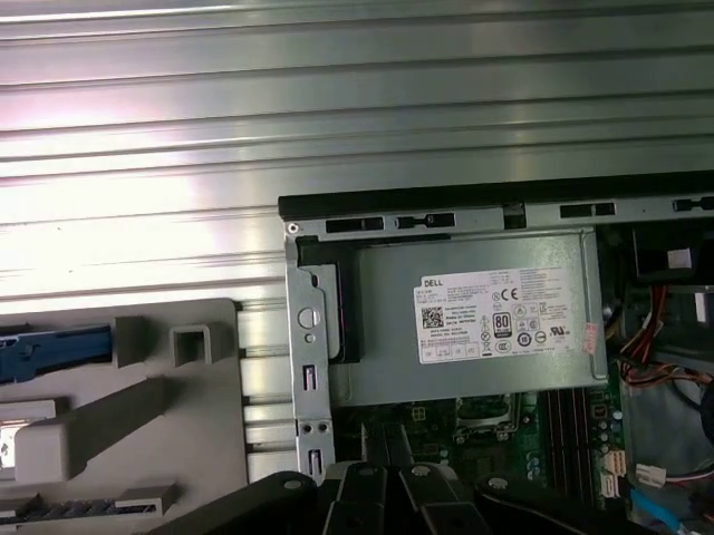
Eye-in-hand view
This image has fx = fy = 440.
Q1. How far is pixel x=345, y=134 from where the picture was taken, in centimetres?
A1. The depth is 38.1 centimetres.

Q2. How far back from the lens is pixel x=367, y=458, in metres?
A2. The depth is 0.140 metres.

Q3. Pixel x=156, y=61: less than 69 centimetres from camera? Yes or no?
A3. Yes.

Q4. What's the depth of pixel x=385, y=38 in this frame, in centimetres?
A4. It's 38.5 centimetres away.

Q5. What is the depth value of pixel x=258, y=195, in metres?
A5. The depth is 0.377 metres.

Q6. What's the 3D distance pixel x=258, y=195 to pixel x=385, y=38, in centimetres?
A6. Estimated: 17.8 centimetres.

